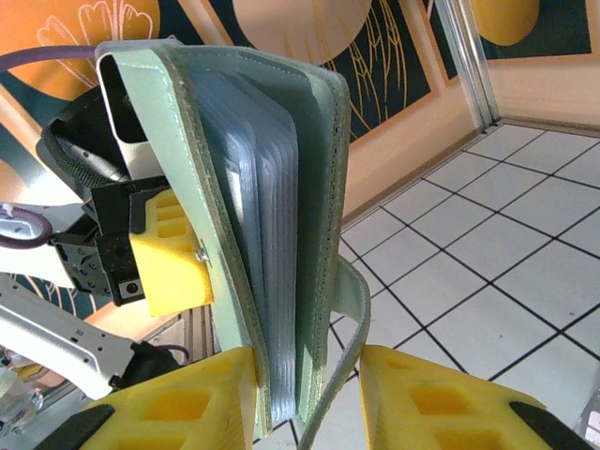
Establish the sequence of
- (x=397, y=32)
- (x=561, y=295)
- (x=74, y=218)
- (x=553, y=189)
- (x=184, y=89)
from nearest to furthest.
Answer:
(x=184, y=89)
(x=74, y=218)
(x=561, y=295)
(x=553, y=189)
(x=397, y=32)

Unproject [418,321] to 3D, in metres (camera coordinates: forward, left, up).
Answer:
(0.471, -0.152, -0.118)

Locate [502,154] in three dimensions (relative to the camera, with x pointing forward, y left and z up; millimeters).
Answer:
(658, -362, 134)

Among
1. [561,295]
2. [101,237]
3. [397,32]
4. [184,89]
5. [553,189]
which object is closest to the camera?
[184,89]

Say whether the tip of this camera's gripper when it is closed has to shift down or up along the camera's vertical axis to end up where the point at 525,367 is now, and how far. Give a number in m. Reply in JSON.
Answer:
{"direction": "down", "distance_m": 0.103}

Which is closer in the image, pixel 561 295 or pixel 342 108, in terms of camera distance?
pixel 342 108

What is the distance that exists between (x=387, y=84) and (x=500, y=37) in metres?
0.21

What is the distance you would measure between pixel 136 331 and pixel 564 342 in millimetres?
753

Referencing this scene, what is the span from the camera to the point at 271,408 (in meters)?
0.10

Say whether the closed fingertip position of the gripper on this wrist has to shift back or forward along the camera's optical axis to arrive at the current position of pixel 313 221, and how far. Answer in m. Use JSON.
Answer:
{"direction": "back", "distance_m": 0.017}

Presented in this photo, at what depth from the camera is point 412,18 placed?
70.5 cm

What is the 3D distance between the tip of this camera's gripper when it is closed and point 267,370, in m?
0.01

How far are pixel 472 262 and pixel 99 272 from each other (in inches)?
17.59

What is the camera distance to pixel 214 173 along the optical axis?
0.07 meters

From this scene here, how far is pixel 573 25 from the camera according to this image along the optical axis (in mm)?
543

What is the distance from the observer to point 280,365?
0.298 ft

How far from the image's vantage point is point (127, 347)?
1.489 ft

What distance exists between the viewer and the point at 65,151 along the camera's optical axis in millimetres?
240

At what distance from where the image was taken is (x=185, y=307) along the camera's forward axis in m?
0.13

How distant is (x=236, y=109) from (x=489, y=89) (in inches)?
33.49

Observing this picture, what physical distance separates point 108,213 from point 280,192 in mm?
145

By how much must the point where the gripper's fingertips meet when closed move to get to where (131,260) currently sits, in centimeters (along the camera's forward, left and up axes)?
(9.6, 8.8, 1.8)

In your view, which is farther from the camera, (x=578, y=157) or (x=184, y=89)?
(x=578, y=157)

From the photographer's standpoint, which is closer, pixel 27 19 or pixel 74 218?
pixel 74 218

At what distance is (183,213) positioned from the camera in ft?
0.50

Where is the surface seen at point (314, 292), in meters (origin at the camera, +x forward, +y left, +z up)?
(0.081, -0.003, -0.014)

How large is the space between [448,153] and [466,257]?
37.6cm
